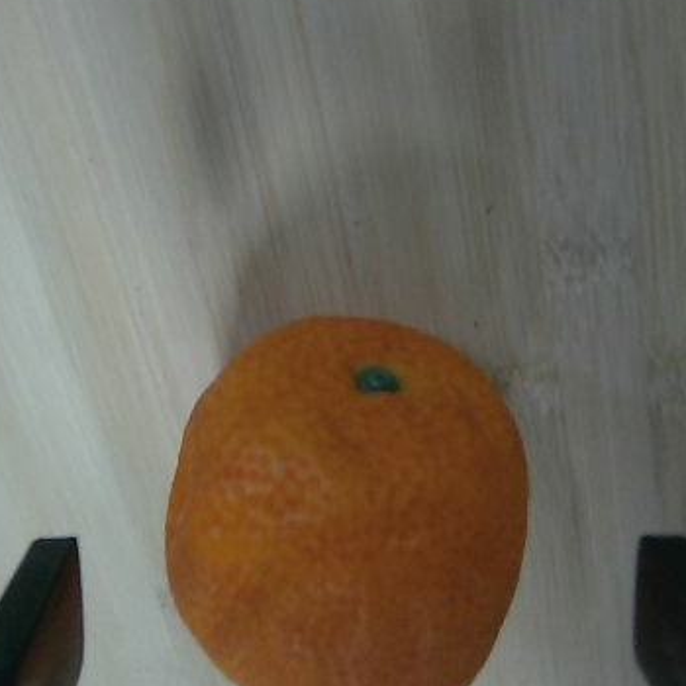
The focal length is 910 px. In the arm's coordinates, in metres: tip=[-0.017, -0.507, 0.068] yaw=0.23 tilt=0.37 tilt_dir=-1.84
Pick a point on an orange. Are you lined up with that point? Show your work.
Orange: at (347, 502)
Where the gripper would land: (334, 555)
Offset right in the picture ≈ 0.001 m
Offset up in the picture ≈ 0.006 m
Picture right, in the arm's axes = (cos(yaw), sin(yaw)) = (cos(0.23), sin(0.23)) = (0.974, 0.228)
Picture up, in the arm's axes = (-sin(yaw), cos(yaw)) = (-0.228, 0.974)
Move = offset right × picture right + offset up × picture up = 0.001 × (0.974, 0.228) + 0.006 × (-0.228, 0.974) = (0.000, 0.006) m
Target = tip + move = (-0.017, -0.507) + (0.000, 0.006) = (-0.017, -0.501) m
Distance to move = √(0.000² + 0.006²) = 0.006 m
Lined up (within 0.02 m)? 0.006 < 0.02, so yes
